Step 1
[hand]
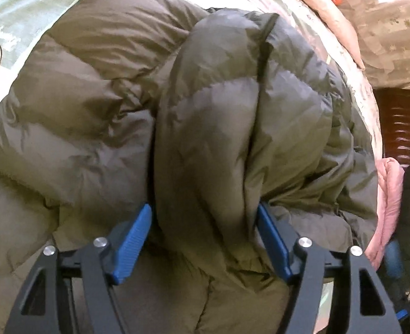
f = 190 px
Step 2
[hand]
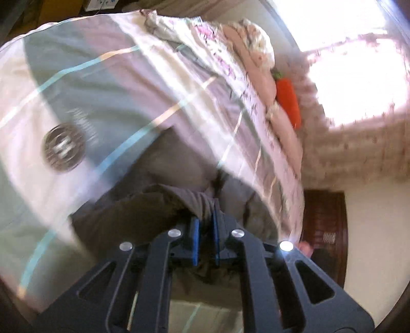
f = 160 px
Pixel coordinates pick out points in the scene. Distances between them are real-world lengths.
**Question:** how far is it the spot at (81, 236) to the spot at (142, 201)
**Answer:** ~106 mm

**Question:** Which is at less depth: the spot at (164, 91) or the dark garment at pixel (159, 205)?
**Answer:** The dark garment at pixel (159, 205)

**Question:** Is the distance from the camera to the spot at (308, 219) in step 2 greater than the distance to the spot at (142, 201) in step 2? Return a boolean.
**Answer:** True

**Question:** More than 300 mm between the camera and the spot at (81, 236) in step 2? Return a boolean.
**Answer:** False

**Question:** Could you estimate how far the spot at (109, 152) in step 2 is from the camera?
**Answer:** ~240 mm

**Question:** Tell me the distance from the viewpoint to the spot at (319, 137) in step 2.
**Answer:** ~1317 mm

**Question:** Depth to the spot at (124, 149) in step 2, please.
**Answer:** ~263 mm

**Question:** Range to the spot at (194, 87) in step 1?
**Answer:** ~99 mm

